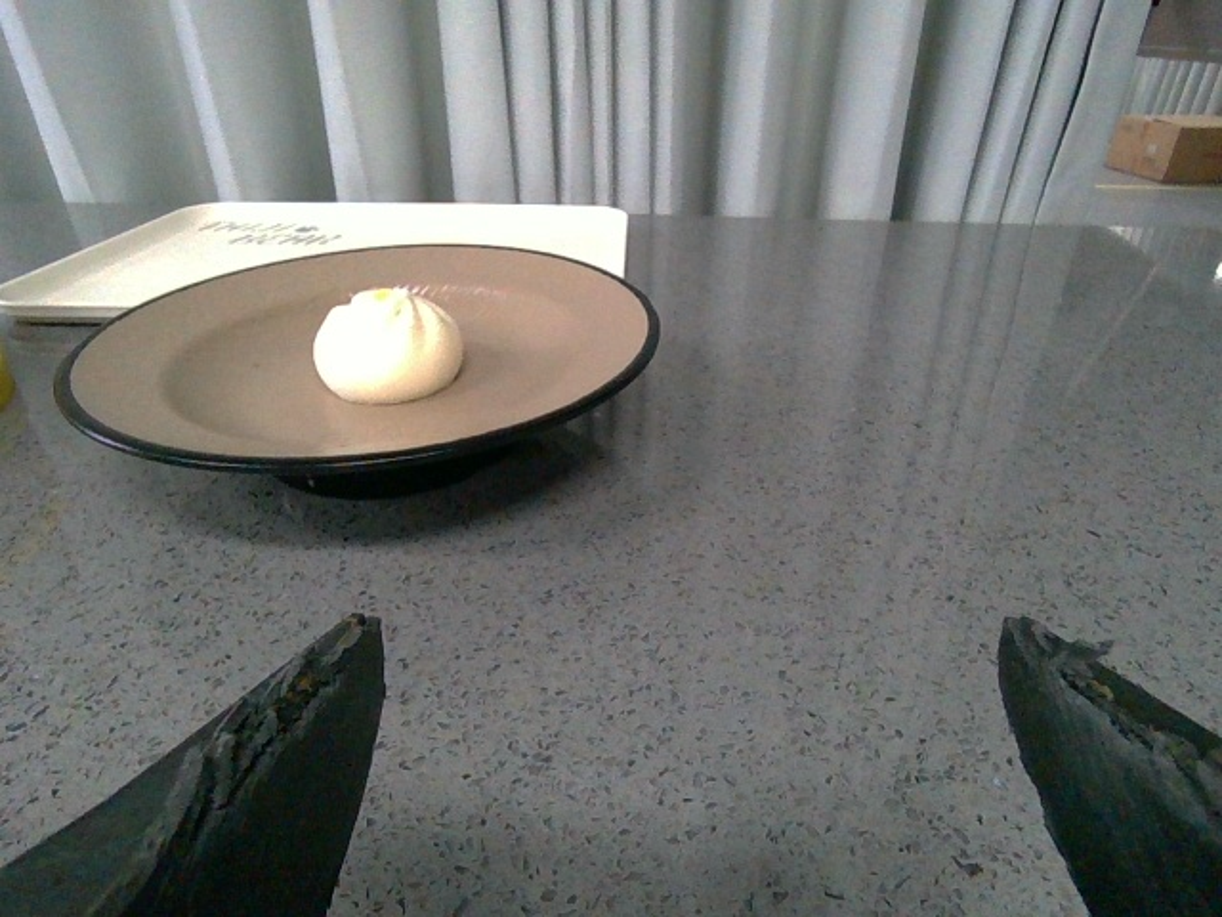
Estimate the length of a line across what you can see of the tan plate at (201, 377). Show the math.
True size ≈ 21.6 cm
Edge pixels: (55, 394), (657, 327)
Apparent size = √((657 − 55)² + (394 − 327)²) = 606 px
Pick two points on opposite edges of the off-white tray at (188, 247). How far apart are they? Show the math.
True size ≈ 41.8 cm
Edge pixels: (33, 272), (627, 222)
Apparent size = √((627 − 33)² + (272 − 222)²) = 596 px
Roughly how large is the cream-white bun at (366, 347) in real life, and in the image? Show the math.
True size ≈ 5.7 cm
Edge pixels: (313, 354), (459, 337)
Apparent size = √((459 − 313)² + (354 − 337)²) = 147 px
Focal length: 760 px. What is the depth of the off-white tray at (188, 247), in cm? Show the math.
Distance = focal length × true size ÷ apparent size = 760 × 41.8 ÷ 596 = 53.3 cm
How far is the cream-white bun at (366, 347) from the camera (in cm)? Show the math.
Distance = focal length × true size ÷ apparent size = 760 × 5.7 ÷ 147 = 29.5 cm
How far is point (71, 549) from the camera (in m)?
0.247
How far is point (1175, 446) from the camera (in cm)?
31.8
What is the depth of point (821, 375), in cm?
38.0
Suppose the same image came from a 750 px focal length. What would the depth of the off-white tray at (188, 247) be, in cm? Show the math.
Distance = focal length × true size ÷ apparent size = 750 × 41.8 ÷ 596 = 52.6 cm
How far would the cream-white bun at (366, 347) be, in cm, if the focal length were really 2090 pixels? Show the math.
Distance = focal length × true size ÷ apparent size = 2090 × 5.7 ÷ 147 = 81.0 cm
